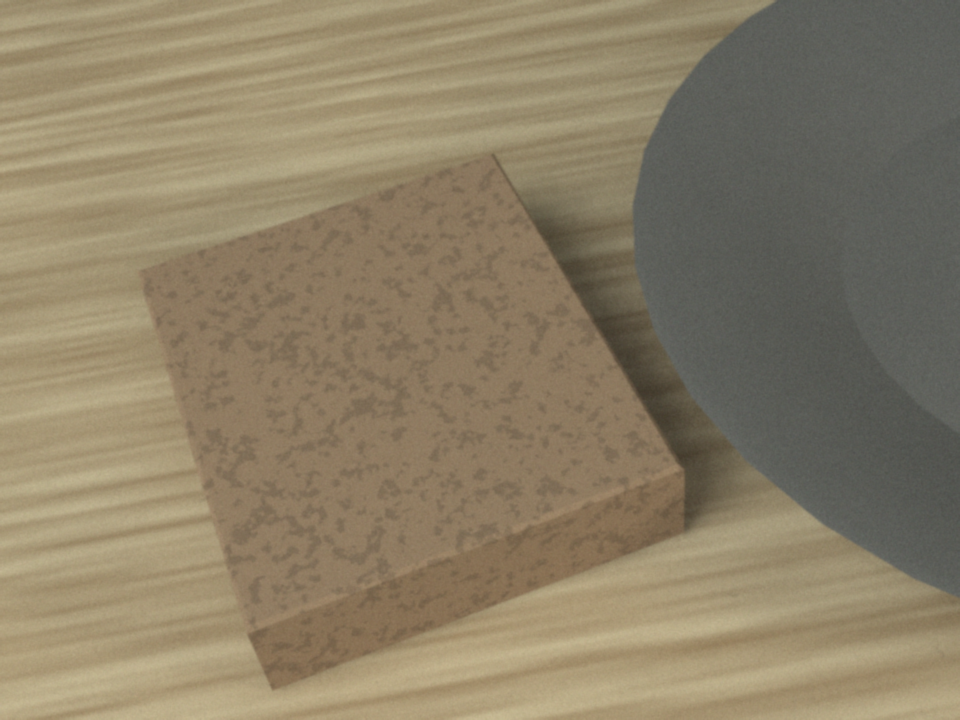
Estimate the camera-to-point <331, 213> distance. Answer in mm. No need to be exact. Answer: 285 millimeters
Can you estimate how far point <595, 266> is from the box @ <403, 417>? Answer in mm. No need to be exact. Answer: 67 millimeters
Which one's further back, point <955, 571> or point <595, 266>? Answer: point <595, 266>
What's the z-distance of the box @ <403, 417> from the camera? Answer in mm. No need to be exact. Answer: 249 millimeters
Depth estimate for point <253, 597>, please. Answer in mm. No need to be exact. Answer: 227 millimeters
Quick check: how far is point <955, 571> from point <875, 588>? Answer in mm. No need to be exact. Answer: 23 millimeters
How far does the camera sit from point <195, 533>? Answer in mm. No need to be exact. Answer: 262 millimeters
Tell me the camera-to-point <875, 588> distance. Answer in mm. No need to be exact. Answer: 240 millimeters
